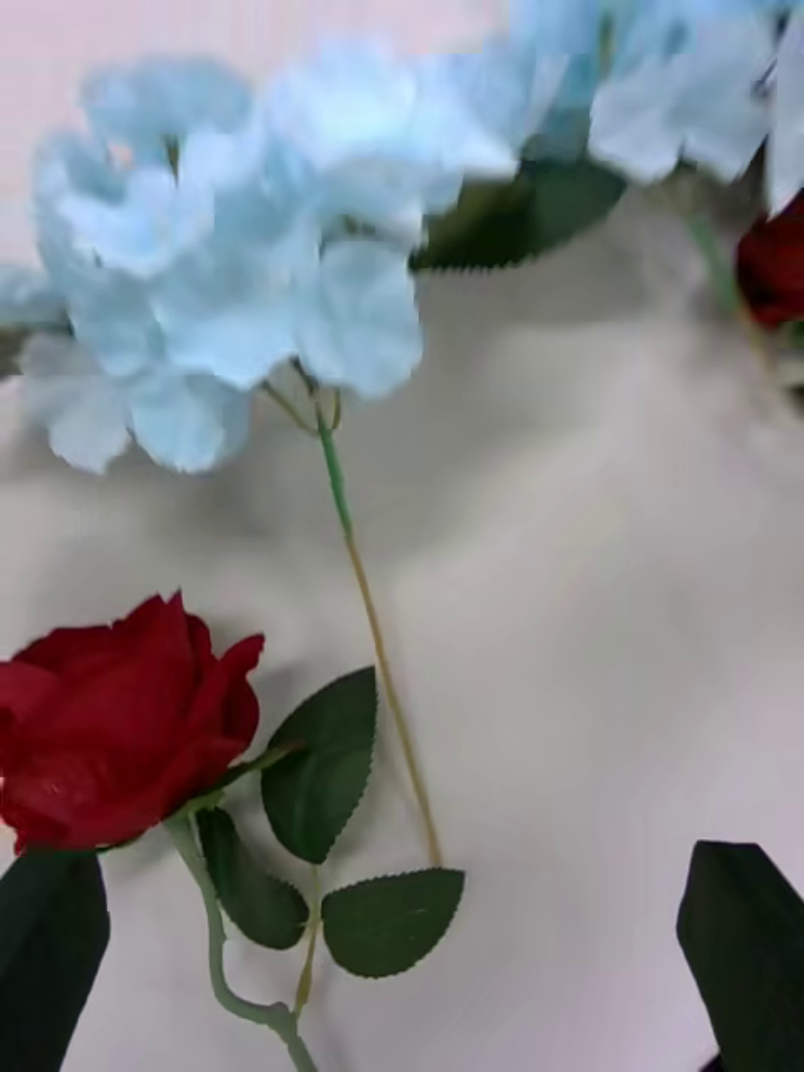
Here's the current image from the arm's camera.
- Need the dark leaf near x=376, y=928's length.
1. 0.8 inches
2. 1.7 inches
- 2
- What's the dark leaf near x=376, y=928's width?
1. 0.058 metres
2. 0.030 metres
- 2
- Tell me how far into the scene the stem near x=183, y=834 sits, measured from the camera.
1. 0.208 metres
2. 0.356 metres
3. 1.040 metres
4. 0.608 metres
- 1
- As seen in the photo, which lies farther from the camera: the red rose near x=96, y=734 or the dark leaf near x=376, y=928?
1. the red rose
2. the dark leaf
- 2
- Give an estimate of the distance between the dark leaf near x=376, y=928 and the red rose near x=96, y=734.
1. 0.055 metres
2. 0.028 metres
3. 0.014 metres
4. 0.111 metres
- 4
